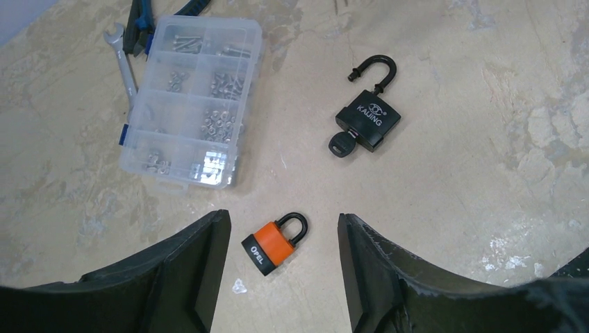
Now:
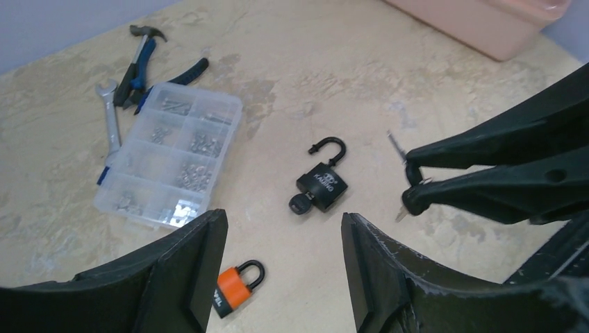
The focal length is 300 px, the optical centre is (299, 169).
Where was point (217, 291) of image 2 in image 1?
[256, 249]
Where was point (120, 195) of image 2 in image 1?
[147, 153]
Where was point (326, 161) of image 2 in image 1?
[371, 88]
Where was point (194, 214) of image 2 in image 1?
[223, 167]
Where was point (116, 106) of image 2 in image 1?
[127, 53]
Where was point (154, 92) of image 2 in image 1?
[160, 30]
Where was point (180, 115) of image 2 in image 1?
[194, 54]
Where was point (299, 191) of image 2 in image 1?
[340, 129]
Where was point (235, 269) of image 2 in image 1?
[275, 223]
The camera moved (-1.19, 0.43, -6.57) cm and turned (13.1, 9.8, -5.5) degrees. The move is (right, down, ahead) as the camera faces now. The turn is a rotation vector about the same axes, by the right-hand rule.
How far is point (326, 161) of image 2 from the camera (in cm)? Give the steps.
In image 1: (371, 88)
Lens distortion: small
Corrected for the turn = (371, 88) rotated by (-13.1, -9.8, 5.5) degrees = (321, 164)
Shift in x = 321 - 326 = -5 px, too small to triangulate
Estimated depth: about 44.1 cm
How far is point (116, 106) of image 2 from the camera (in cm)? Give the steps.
In image 1: (127, 53)
Lens distortion: small
Corrected for the turn = (127, 53) rotated by (-13.1, -9.8, 5.5) degrees = (76, 99)
Shift in x = 76 - 116 = -40 px
Pixels from centre = 76 - 299 = -223 px
Depth = (focal length * move right - pixels from centre * move ahead) / shift = (300 * (-1.19) - (-223) * (-6.57)) / (-40) = (-357 - 1465.11) / (-40) = -1822.11 / (-40) = 45.6 cm
